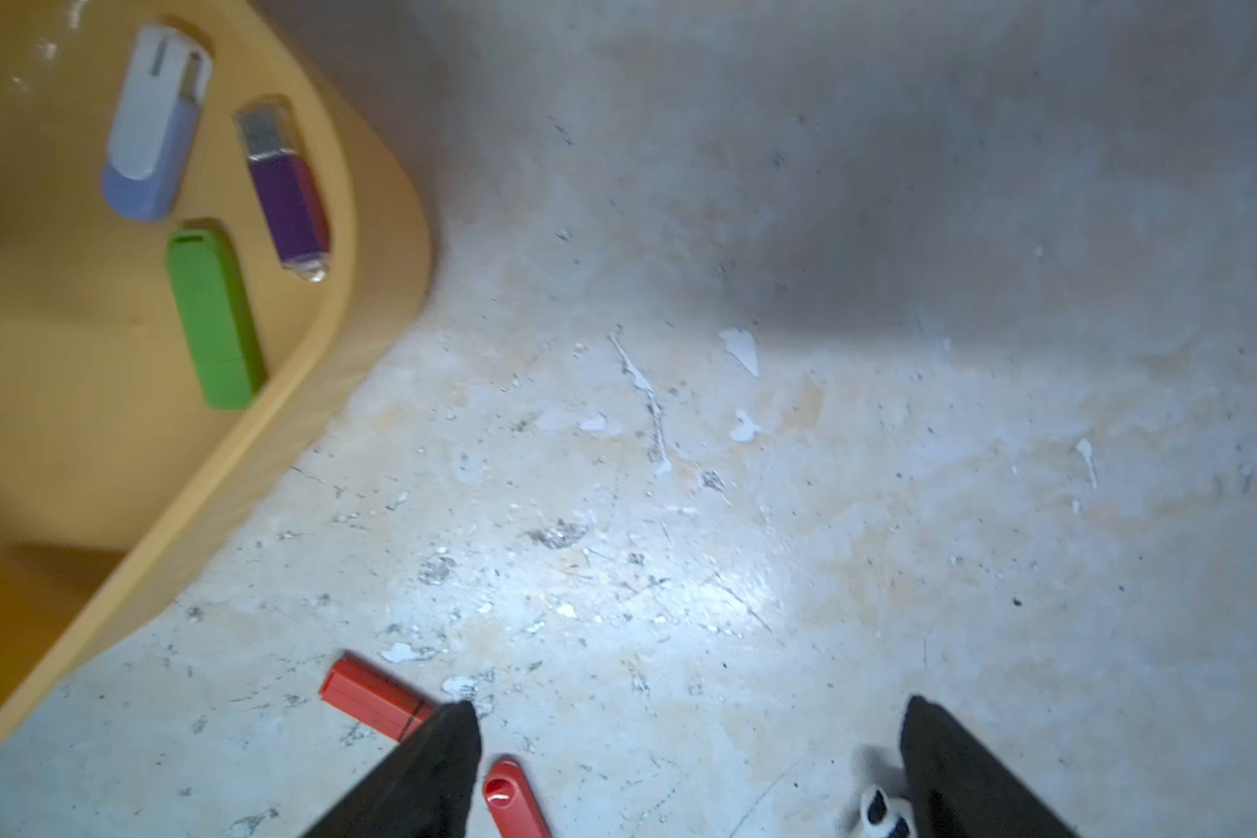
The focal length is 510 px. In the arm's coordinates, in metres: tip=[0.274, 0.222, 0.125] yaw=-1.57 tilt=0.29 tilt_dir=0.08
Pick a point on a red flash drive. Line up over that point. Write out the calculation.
Red flash drive: at (508, 792)
Going straight down, the gripper lands at: (687, 529)
Gap right in the picture ≈ -0.078 m
Gap up in the picture ≈ -0.115 m
Picture right, in the arm's axes = (cos(yaw), sin(yaw)) = (cos(-1.57), sin(-1.57)) = (0.001, -1.000)
Picture up, in the arm's axes = (-sin(yaw), cos(yaw)) = (1.000, 0.001)
Move = gap right × picture right + gap up × picture up = -0.078 × (0.001, -1.000) + (-0.115) × (1.000, 0.001) = (-0.115, 0.078) m
Goal = tip + move = (0.274, 0.222) + (-0.115, 0.078) = (0.159, 0.300) m
Distance to move = √((-0.115)² + 0.078²) = 0.139 m
Lined up to begin with (within 0.02 m)? 0.139 ≥ 0.02, so no
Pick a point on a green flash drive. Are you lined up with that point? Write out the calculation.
Green flash drive: at (206, 278)
Going straight down, the gripper lands at: (687, 529)
Gap right in the picture ≈ -0.173 m
Gap up in the picture ≈ 0.089 m
Picture right, in the arm's axes = (cos(yaw), sin(yaw)) = (cos(-1.57), sin(-1.57)) = (0.001, -1.000)
Picture up, in the arm's axes = (-sin(yaw), cos(yaw)) = (1.000, 0.001)
Move = gap right × picture right + gap up × picture up = -0.173 × (0.001, -1.000) + 0.089 × (1.000, 0.001) = (0.089, 0.173) m
Goal = tip + move = (0.274, 0.222) + (0.089, 0.173) = (0.363, 0.395) m
Distance to move = √(0.089² + 0.173²) = 0.195 m
Lined up (within 0.02 m)? 0.195 ≥ 0.02, so no
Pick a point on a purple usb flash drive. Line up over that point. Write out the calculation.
Purple usb flash drive: at (281, 175)
Going straight down, the gripper lands at: (687, 529)
Gap right in the picture ≈ -0.142 m
Gap up in the picture ≈ 0.121 m
Picture right, in the arm's axes = (cos(yaw), sin(yaw)) = (cos(-1.57), sin(-1.57)) = (0.001, -1.000)
Picture up, in the arm's axes = (-sin(yaw), cos(yaw)) = (1.000, 0.001)
Move = gap right × picture right + gap up × picture up = -0.142 × (0.001, -1.000) + 0.121 × (1.000, 0.001) = (0.121, 0.142) m
Goal = tip + move = (0.274, 0.222) + (0.121, 0.142) = (0.395, 0.364) m
Distance to move = √(0.121² + 0.142²) = 0.187 m
Lined up to begin with (within 0.02 m)? 0.187 ≥ 0.02, so no
